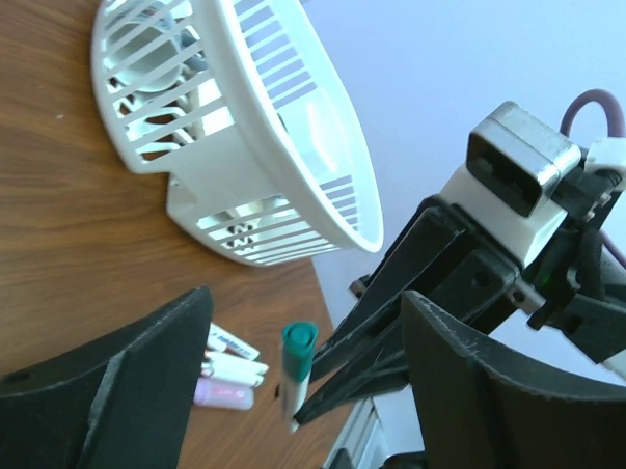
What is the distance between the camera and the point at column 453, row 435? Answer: The point at column 453, row 435 sits about 9.2 cm away.
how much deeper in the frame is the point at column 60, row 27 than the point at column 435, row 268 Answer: By about 15.2 cm.
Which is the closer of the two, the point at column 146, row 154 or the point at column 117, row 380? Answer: It looks like the point at column 117, row 380 is nearer.
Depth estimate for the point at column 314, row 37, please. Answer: 56.0 cm.
